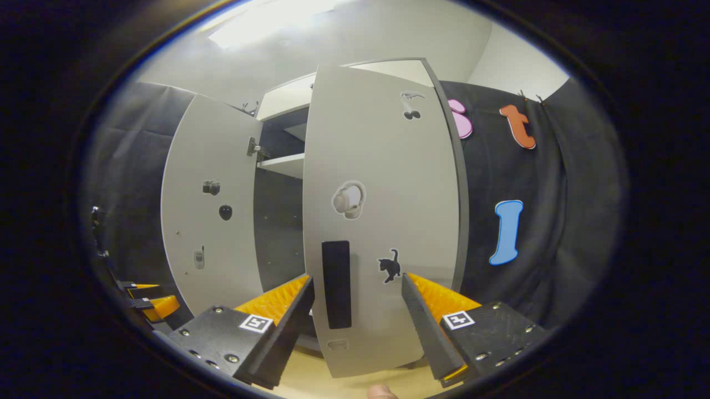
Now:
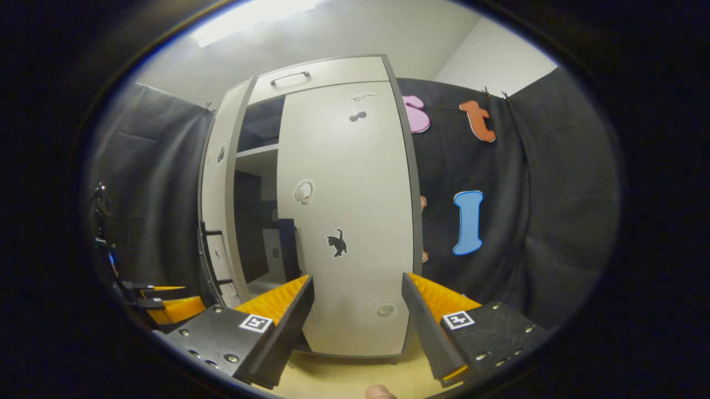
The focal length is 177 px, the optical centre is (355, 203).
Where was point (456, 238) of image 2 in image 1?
[493, 248]
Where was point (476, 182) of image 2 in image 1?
[517, 191]
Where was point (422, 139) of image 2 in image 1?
[465, 145]
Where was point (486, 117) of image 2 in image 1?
[525, 123]
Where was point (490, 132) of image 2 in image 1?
[530, 138]
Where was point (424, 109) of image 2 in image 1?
[465, 114]
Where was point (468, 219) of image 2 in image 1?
[507, 229]
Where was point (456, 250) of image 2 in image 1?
[492, 260]
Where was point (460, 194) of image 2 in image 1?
[501, 204]
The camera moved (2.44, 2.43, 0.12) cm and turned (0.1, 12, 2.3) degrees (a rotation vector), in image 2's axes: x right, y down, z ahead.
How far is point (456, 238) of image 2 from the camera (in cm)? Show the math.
Same point in image 1: (493, 248)
Lens distortion: too large to triangulate
Depth by eye: about 66.2 cm
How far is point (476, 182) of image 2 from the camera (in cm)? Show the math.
Same point in image 1: (517, 191)
Lens distortion: too large to triangulate
Depth by eye: about 64.5 cm
